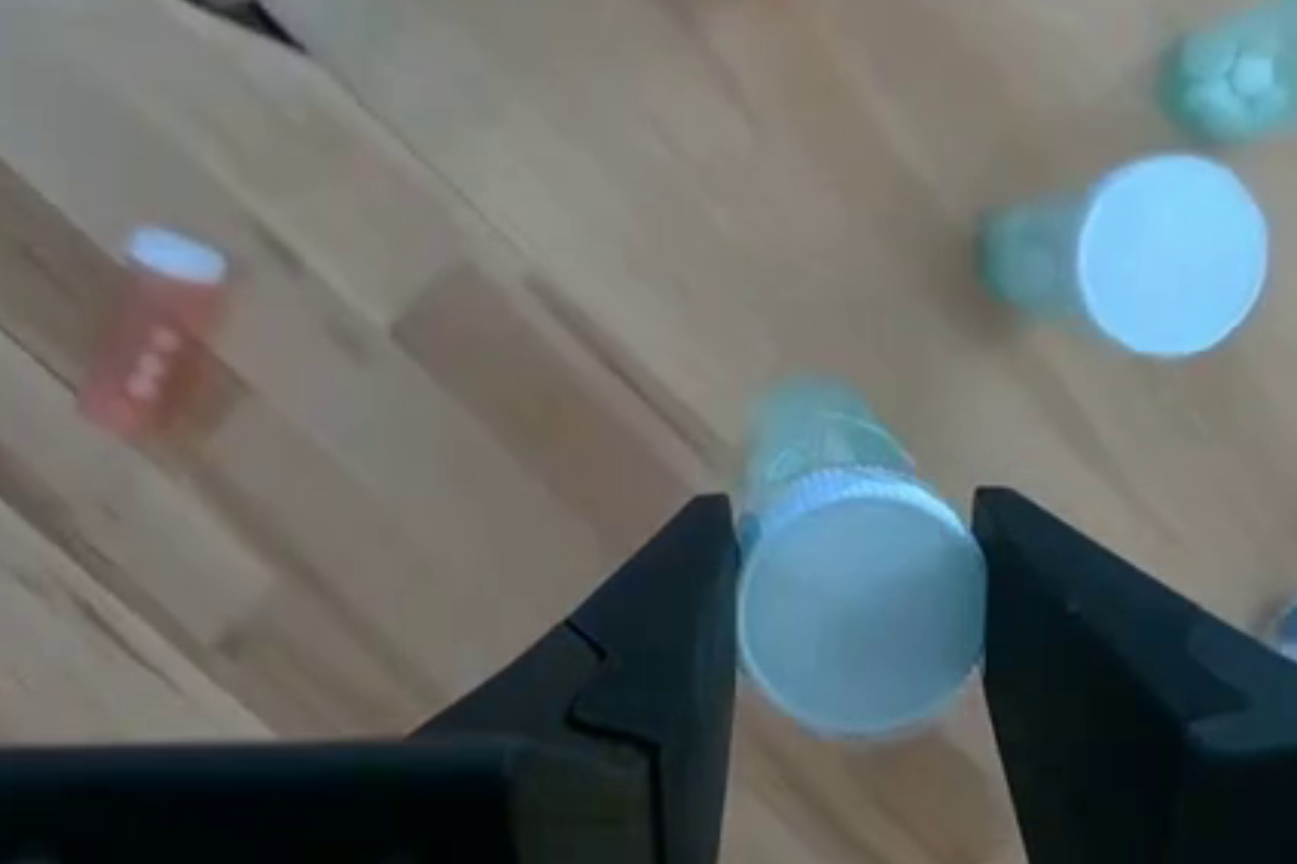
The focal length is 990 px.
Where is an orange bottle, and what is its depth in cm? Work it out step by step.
Pixel: (178, 270)
Opposite edges: (110, 321), (200, 350)
Apparent size = √((200 − 110)² + (350 − 321)²) = 95 px
True size ≈ 3.1 cm
Depth = focal length × true size / apparent size = 990 × 3.1 / 95 = 32.3 cm
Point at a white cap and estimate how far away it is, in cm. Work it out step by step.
Pixel: (1176, 224)
Opposite edges: (1171, 157), (1171, 355)
Apparent size = 355 − 157 = 198 px
True size ≈ 2.6 cm
Depth = focal length × true size / apparent size = 990 × 2.6 / 198 = 13.0 cm
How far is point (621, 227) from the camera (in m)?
0.187
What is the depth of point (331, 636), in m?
0.341
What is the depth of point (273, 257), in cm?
32.5
